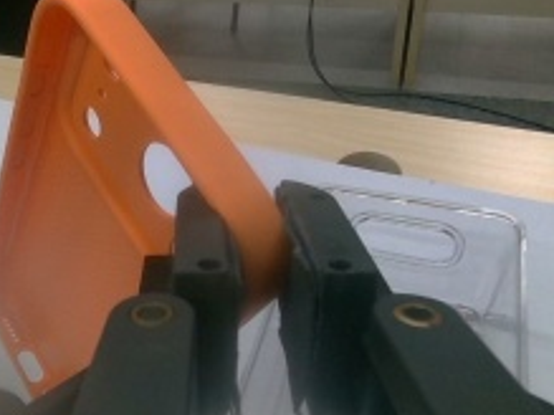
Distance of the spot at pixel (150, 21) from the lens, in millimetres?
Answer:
Its depth is about 2068 millimetres.
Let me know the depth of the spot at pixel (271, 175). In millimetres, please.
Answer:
The spot at pixel (271, 175) sits about 396 millimetres away.
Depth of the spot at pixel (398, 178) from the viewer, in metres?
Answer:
0.391 metres from the camera.
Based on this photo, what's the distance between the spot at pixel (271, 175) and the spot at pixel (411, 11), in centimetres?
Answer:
~122.7 centimetres
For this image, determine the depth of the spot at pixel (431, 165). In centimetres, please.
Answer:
Approximately 43.2 centimetres.
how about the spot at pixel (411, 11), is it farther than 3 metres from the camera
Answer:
no
